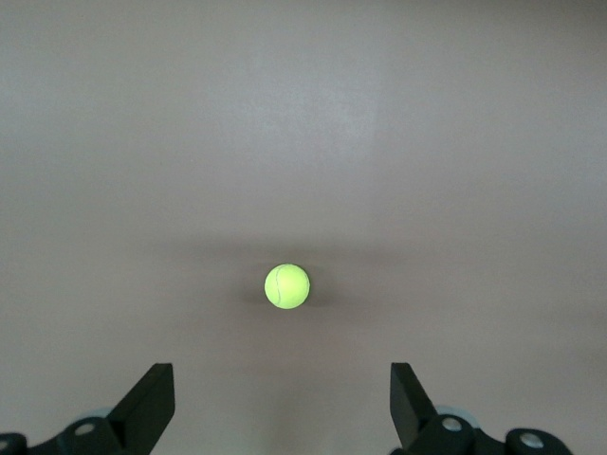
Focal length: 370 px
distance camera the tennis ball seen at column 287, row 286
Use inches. The tennis ball seen at column 287, row 286 sits about 19.8 in away.
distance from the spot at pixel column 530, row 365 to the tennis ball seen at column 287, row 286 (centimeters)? Approximately 43.3 cm.
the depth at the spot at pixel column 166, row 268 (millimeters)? About 575 mm from the camera.
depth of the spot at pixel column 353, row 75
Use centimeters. Depth: 51.8 cm.
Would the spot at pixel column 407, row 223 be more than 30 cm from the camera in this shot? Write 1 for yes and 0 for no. 1
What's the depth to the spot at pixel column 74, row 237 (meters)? 0.566 m or so.
